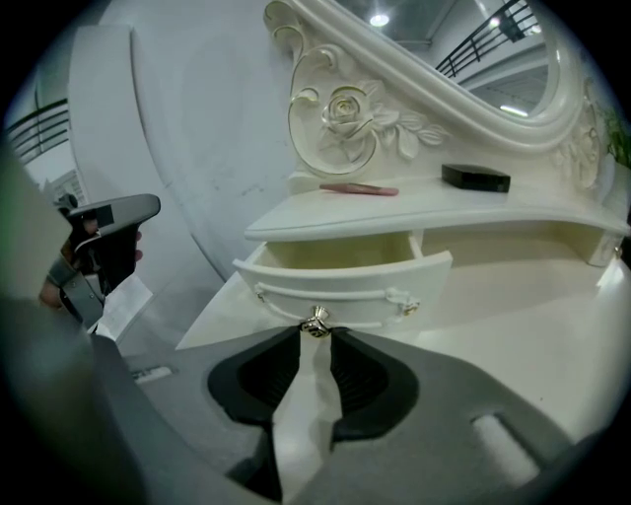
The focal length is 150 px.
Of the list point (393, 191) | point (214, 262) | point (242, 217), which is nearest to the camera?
point (393, 191)

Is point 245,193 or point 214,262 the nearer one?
point 245,193

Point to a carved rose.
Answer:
(345,110)

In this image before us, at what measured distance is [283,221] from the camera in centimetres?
13.8

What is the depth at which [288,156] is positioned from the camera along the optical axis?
23.9 centimetres

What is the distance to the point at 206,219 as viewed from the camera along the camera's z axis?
400 millimetres

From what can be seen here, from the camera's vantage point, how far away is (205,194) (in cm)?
34.7

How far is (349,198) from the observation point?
146 millimetres

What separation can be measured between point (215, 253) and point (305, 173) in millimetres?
474

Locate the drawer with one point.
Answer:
(335, 276)

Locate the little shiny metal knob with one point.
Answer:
(316, 323)

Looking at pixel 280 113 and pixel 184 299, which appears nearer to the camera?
pixel 280 113

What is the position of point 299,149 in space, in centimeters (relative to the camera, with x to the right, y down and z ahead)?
(-2.5, -14.7, 19.1)

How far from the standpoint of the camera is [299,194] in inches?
9.26

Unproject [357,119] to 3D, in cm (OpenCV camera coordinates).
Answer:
(4.8, -15.3, 13.8)

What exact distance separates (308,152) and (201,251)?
0.553 m

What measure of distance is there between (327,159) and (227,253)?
17.72 inches

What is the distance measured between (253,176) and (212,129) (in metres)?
0.153

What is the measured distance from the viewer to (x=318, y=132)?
178 millimetres

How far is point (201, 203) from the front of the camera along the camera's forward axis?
370mm
